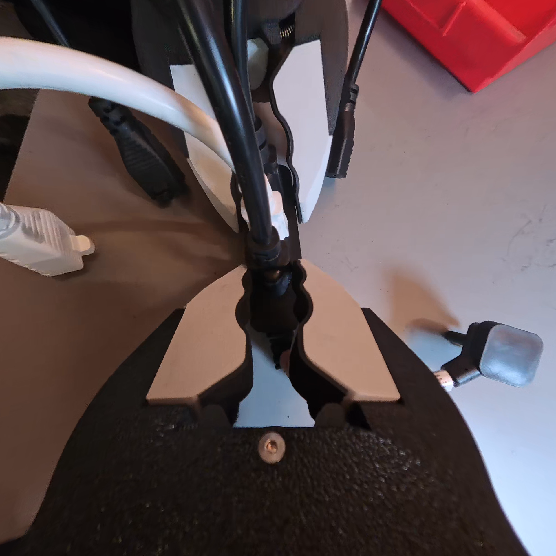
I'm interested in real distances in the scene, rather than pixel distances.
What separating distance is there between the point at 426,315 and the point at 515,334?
0.05 m

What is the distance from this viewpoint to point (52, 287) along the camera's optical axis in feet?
0.54

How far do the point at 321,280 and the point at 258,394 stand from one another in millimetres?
99

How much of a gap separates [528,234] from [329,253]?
0.18m

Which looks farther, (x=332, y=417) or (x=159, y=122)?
(x=159, y=122)

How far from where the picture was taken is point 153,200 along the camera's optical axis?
18.5cm

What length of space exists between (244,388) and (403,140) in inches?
10.10

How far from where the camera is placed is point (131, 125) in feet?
0.46

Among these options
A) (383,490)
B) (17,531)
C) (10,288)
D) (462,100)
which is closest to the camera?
(383,490)

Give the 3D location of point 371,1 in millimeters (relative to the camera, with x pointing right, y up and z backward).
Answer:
(60, 178, -151)

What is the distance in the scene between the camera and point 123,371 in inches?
2.68

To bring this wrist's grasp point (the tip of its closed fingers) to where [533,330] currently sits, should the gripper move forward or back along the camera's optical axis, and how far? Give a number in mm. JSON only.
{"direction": "forward", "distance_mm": 43}

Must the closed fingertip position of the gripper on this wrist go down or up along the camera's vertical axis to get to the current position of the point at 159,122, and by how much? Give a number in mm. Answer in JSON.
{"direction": "up", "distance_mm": 127}

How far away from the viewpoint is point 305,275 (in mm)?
114

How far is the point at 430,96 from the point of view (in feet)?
0.78

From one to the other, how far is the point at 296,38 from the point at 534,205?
256mm

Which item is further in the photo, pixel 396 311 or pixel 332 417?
pixel 396 311

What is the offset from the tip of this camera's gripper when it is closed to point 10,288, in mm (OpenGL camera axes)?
(-184, -16, -17)

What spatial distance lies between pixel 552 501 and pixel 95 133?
437 mm

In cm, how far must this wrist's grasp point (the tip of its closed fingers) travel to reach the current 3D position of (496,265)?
19.4

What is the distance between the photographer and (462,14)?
0.20m

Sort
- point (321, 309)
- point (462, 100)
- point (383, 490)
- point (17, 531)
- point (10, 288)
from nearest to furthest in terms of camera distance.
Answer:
point (383, 490) < point (321, 309) < point (17, 531) < point (10, 288) < point (462, 100)

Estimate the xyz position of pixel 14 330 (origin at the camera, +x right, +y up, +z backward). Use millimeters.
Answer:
(-175, -35, -155)

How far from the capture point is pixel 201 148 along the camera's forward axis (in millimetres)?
133

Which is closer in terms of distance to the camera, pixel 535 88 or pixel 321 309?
pixel 321 309

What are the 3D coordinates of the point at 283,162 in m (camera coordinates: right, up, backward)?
(0.005, 0.100, -0.203)

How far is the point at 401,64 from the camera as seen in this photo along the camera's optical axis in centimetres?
24.3
